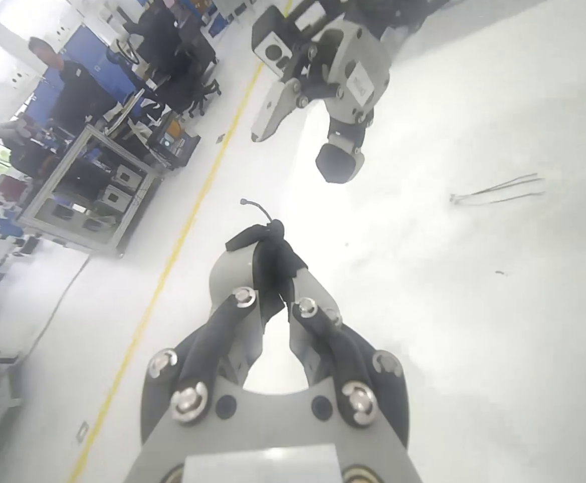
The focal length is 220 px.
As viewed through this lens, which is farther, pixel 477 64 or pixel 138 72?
pixel 138 72

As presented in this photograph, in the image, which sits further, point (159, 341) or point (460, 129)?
point (159, 341)

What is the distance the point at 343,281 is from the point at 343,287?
1.0 centimetres

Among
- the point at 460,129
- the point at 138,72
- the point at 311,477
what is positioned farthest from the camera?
the point at 138,72

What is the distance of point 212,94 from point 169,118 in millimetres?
988

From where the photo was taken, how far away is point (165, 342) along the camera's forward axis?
155.6 cm

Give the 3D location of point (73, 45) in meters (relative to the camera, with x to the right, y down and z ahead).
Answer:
(-3.383, -2.996, 3.286)

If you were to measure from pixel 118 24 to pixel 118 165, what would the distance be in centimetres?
224.9

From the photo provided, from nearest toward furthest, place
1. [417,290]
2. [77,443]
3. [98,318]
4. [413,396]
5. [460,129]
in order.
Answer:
[413,396]
[417,290]
[460,129]
[77,443]
[98,318]

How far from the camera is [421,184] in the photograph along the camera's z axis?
41.4 cm

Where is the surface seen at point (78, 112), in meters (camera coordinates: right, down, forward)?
(-2.353, -1.405, 2.319)

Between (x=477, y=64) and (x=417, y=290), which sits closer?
(x=417, y=290)

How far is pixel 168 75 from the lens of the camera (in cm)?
321.1

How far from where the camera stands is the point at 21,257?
462.3 cm

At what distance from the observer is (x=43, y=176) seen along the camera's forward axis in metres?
2.225

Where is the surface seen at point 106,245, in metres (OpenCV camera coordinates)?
(-2.213, 0.051, 2.465)

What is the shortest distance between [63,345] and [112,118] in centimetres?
269.4

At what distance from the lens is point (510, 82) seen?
0.415 meters

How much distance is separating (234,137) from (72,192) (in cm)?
194.9

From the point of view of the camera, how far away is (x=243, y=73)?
306.1cm

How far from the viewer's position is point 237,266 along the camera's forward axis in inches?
4.29

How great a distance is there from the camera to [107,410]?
154.0 cm

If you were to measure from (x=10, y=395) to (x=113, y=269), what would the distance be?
69.02 inches
